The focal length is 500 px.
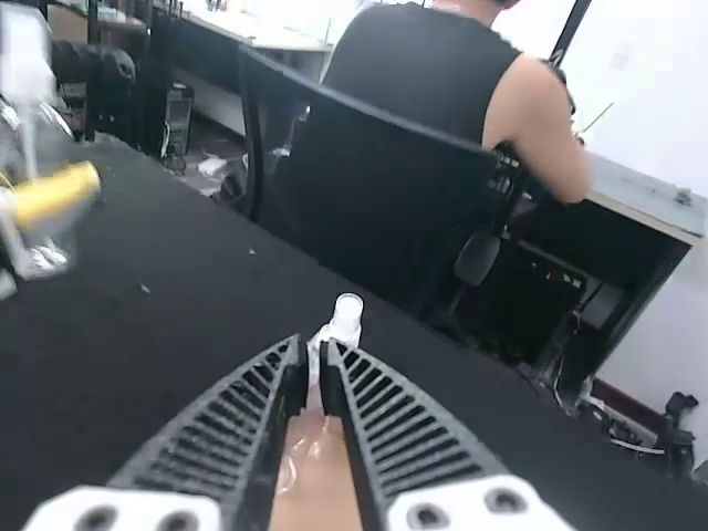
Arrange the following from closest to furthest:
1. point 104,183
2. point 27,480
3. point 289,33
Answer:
point 27,480 < point 104,183 < point 289,33

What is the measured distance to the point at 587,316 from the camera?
1842 millimetres

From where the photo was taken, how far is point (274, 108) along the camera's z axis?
805 millimetres

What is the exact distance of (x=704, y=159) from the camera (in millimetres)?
1570

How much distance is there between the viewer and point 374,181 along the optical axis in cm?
79.4

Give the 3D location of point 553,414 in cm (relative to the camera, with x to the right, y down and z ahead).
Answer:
(21.0, 15.7, 51.2)

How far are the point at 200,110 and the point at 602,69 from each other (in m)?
2.10

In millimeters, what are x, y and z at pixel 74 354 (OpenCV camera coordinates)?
(-220, 76, 407)

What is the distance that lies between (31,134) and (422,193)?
1.903ft

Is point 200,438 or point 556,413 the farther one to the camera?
point 556,413

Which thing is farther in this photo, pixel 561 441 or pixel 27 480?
pixel 561 441

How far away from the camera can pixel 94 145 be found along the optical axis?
28.68 inches

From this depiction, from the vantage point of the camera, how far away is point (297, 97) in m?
0.77

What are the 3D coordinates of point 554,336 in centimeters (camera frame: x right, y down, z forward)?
(75.2, 27.8, 182.1)

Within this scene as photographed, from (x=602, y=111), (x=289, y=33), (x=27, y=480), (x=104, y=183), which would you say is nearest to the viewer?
(x=27, y=480)

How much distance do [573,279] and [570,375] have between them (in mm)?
437

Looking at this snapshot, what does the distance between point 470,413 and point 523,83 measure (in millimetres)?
521

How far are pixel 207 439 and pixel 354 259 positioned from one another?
0.78m

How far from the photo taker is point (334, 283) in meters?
0.60

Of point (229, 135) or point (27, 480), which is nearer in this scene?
point (27, 480)

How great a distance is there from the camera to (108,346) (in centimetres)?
42.3

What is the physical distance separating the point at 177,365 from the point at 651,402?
1.77m

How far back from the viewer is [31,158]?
0.28 meters
